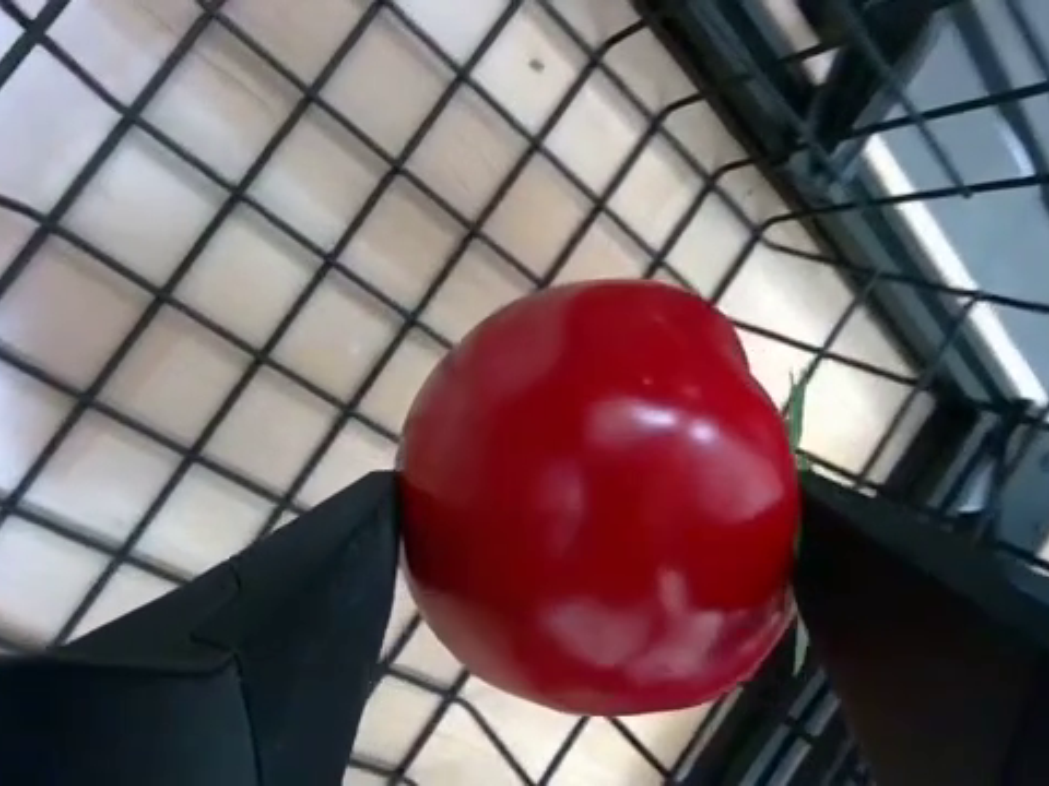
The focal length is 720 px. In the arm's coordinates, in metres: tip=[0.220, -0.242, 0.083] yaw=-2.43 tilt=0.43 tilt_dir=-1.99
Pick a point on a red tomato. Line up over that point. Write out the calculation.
Red tomato: pixel (597, 492)
Going straight down, the gripper lands at: (608, 510)
Gap right in the image: about -0.011 m
Gap up in the image: about 0.010 m
Image right, in the arm's axes = (cos(yaw), sin(yaw)) = (cos(-2.43), sin(-2.43)) = (-0.757, -0.653)
Image up, in the arm's axes = (-sin(yaw), cos(yaw)) = (0.653, -0.757)
Move = gap right * image right + gap up * image up = -0.011 * (-0.757, -0.653) + 0.010 * (0.653, -0.757) = (0.015, 0.000) m
Goal = tip + move = (0.220, -0.242) + (0.015, 0.000) = (0.235, -0.242) m
Distance to move = sqrt(0.015^2 + 0.000^2) = 0.015 m
Lined up to begin with (within 0.02 m)? 0.015 < 0.02, so yes
